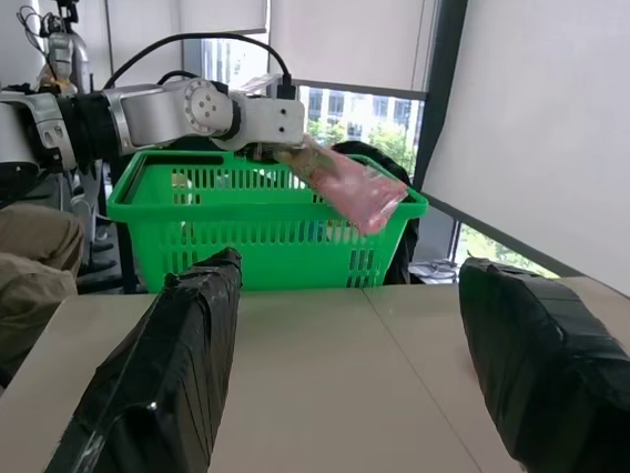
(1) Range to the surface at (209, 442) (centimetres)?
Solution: Estimated at 7.3 centimetres.
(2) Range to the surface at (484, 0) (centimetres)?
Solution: Depth: 99.6 centimetres.
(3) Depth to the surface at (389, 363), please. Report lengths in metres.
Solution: It's about 0.446 metres away.
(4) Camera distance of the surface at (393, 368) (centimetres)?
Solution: I'd say 44.0 centimetres.
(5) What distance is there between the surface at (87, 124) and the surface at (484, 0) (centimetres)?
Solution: Somewhere around 97.6 centimetres.
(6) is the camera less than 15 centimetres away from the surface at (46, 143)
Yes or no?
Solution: No.
